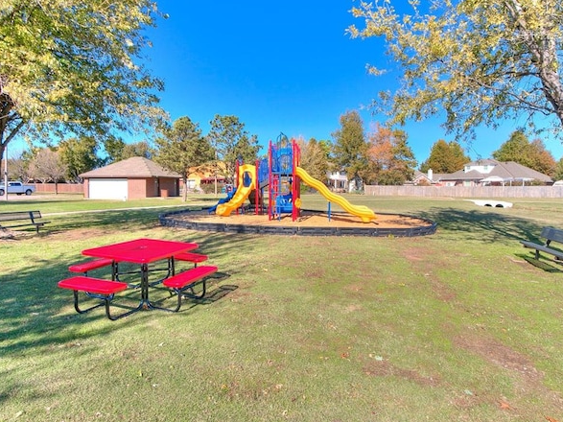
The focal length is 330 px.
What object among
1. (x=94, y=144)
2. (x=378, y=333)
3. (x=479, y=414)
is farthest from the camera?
(x=94, y=144)

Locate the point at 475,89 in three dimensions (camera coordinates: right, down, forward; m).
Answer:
(4.94, -3.10, 8.29)

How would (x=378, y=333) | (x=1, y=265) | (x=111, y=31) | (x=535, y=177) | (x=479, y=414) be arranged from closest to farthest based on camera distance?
(x=479, y=414), (x=378, y=333), (x=1, y=265), (x=111, y=31), (x=535, y=177)

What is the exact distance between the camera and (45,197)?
3969cm

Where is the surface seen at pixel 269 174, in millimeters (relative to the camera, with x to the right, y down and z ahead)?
(-560, -1652, 14468)

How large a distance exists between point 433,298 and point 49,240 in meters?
11.0

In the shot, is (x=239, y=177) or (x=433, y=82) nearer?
(x=433, y=82)

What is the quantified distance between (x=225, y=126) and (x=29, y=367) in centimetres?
3881

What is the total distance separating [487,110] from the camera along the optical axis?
930 centimetres

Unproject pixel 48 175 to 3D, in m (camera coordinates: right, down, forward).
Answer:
(-38.16, -5.76, 52.92)

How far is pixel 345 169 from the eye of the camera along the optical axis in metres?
62.3

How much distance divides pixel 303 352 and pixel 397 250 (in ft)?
20.9

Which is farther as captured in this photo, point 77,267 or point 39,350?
point 77,267

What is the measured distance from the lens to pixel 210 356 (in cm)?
354

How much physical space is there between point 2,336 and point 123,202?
28.3 m

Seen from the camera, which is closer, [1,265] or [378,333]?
[378,333]

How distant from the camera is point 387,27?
8.90 meters

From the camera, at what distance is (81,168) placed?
5775 centimetres

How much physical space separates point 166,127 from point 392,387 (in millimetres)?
10252

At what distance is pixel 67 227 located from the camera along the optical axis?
13151 mm

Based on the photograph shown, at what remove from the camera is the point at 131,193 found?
123 feet

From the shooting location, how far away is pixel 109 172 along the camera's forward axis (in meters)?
38.5

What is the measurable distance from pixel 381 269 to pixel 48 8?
10.3m
